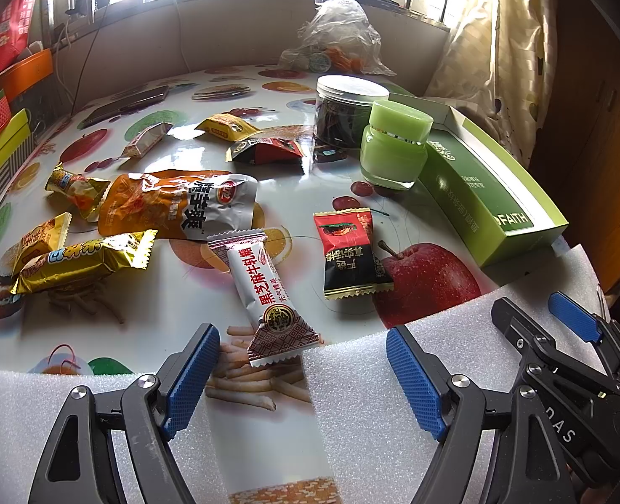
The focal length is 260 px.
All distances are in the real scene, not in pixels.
the spot at pixel column 469, row 412 / the spot at pixel column 318, row 202 distance - 15.7 centimetres.
the spot at pixel column 312, row 352 z distance from camera - 11.0 centimetres.
depth at the spot at pixel column 349, row 287 - 13.3 centimetres.
the spot at pixel column 312, row 352 ↔ the spot at pixel column 349, row 287 distance - 4.0 centimetres.
camera range to the spot at pixel column 110, row 332 - 10.7 centimetres.
